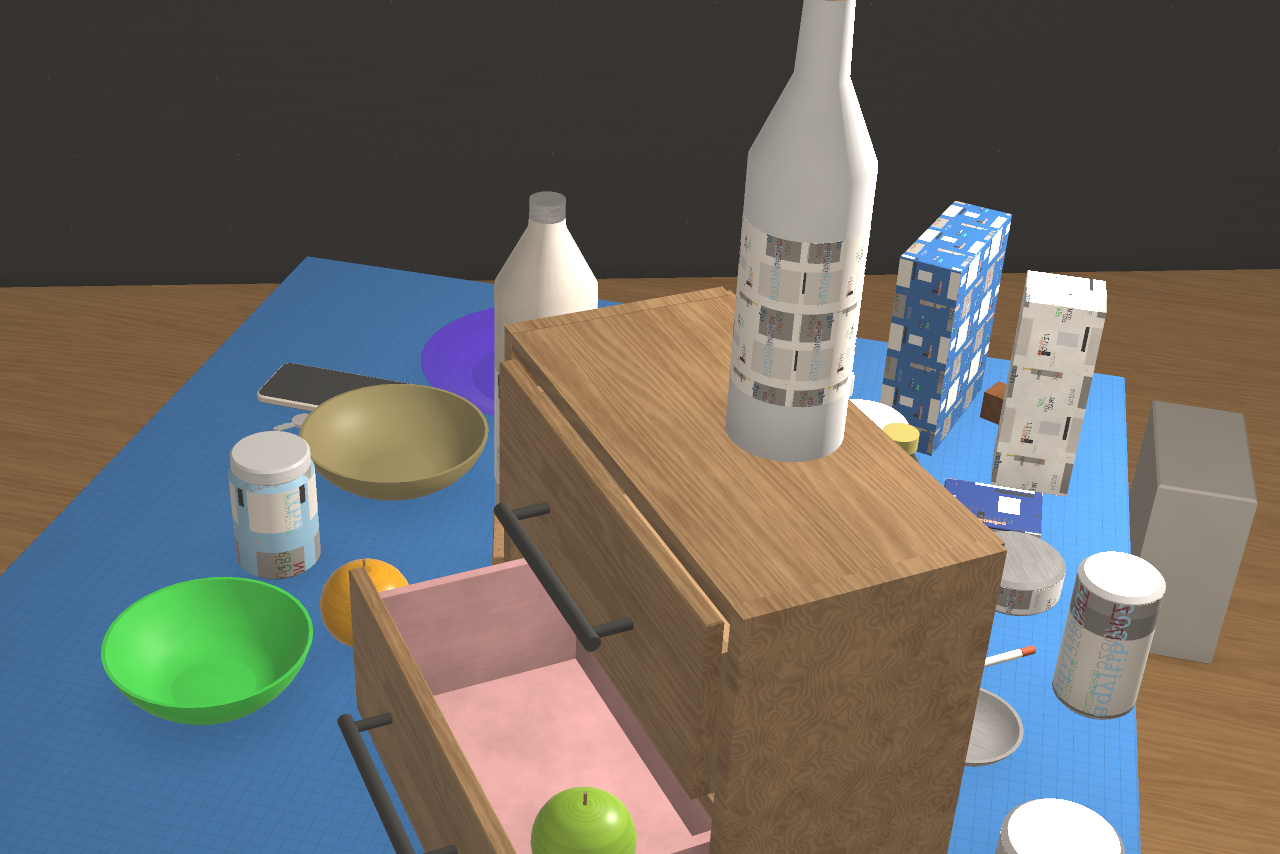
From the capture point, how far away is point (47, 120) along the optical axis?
3.58 meters

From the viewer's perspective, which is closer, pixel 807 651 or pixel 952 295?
pixel 807 651

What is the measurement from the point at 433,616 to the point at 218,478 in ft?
1.32

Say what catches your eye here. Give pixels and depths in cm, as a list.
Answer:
- jar (274,505): 136.1 cm
- box (944,319): 154.7 cm

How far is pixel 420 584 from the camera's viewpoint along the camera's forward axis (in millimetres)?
1212

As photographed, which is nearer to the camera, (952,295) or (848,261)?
(848,261)

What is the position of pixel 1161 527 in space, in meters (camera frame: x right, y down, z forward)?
(0.850, 0.164, 2.680)

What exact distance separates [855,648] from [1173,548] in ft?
6.27

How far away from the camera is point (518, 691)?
1.27 m

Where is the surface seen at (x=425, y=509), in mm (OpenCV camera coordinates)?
(-197, 76, 1507)

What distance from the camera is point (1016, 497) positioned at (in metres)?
1.52

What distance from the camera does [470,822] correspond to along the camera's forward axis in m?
1.00

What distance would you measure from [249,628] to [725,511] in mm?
516

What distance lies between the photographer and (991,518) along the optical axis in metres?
1.49

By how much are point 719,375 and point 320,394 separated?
66.0cm

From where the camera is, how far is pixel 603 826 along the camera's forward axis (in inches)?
42.23

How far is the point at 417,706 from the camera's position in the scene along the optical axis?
1066 millimetres

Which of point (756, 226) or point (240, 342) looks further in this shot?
point (240, 342)
